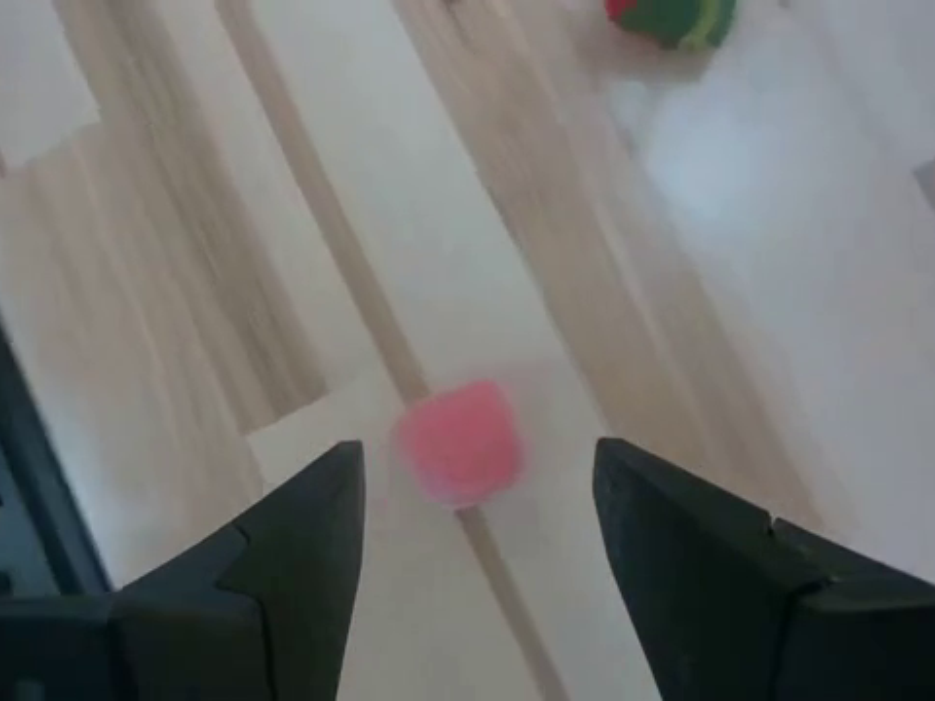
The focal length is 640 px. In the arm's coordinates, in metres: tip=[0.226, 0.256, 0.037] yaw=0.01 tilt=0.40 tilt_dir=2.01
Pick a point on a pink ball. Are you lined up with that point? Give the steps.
Pink ball: pixel (460, 441)
Going straight down, the gripper lands at: (495, 433)
Error right in the image ~ -0.008 m
Error up in the image ~ -0.001 m
Image right, in the arm's axes = (cos(yaw), sin(yaw)) = (cos(0.01), sin(0.01)) = (1.000, 0.010)
Image up, in the arm's axes = (-sin(yaw), cos(yaw)) = (-0.010, 1.000)
Move = error right * image right + error up * image up = -0.008 * (1.000, 0.010) + (-0.001) * (-0.010, 1.000) = (-0.008, -0.001) m
Goal = tip + move = (0.226, 0.256) + (-0.008, -0.001) = (0.218, 0.255) m
Length of the move = sqrt((-0.008)**2 + (-0.001)**2) = 0.008 m
Lined up (within 0.02 m)? 0.008 < 0.02, so yes
